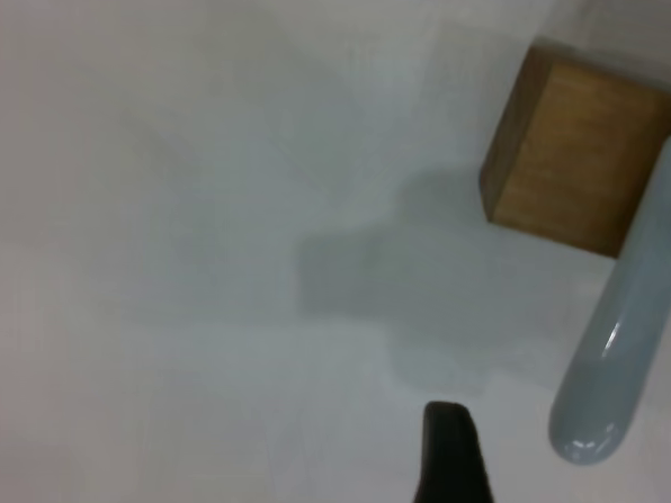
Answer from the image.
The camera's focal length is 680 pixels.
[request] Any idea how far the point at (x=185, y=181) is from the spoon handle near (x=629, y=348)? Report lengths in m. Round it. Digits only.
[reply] 0.11
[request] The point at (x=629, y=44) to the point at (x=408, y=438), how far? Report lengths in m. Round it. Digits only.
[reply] 0.11
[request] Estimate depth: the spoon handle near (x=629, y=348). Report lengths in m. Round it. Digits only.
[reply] 0.12
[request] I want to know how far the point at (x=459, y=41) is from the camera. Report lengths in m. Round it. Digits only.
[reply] 0.15
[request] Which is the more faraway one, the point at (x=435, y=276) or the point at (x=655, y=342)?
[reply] point at (x=435, y=276)
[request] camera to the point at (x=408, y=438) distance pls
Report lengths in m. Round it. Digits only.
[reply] 0.19
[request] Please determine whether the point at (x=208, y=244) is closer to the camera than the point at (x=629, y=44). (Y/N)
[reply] N
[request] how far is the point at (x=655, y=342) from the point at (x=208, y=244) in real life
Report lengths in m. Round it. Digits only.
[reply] 0.11
